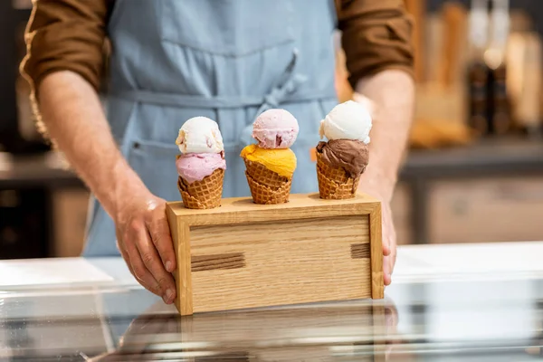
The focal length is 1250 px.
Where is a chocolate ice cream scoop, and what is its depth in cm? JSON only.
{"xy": [345, 155], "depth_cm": 158.4}
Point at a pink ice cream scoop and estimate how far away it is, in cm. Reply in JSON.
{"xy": [199, 165], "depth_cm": 153.8}
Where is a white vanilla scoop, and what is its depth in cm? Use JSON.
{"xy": [347, 122], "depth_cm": 157.6}
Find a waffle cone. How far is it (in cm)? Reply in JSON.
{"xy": [267, 185], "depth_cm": 155.6}
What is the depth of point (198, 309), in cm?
154.8
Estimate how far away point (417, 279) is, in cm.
169.3
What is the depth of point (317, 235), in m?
1.570
